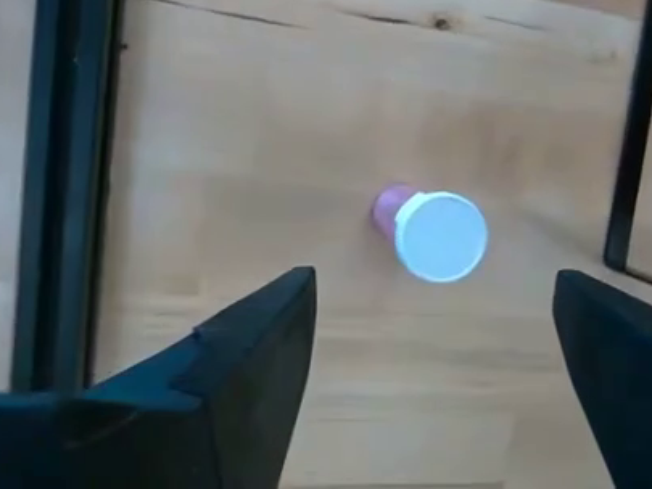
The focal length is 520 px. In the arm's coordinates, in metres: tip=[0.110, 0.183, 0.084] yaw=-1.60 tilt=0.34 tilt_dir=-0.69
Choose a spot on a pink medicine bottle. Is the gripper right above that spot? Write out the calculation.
Pink medicine bottle: pixel (433, 237)
Going straight down, the gripper lands at: (402, 257)
Gap right in the image ≈ 0.009 m
Gap up in the image ≈ 0.006 m
Image right, in the arm's axes = (cos(yaw), sin(yaw)) = (cos(-1.60), sin(-1.60)) = (-0.029, -1.000)
Image up, in the arm's axes = (-sin(yaw), cos(yaw)) = (1.000, -0.029)
Move = gap right · image right + gap up · image up = 0.009 · (-0.029, -1.000) + 0.006 · (1.000, -0.029) = (0.006, -0.009) m
Target = tip + move = (0.110, 0.183) + (0.006, -0.009) = (0.116, 0.174) m
Length of the move = √(0.006² + (-0.009)²) = 0.011 m
Lined up (within 0.02 m)? 0.011 < 0.02, so yes
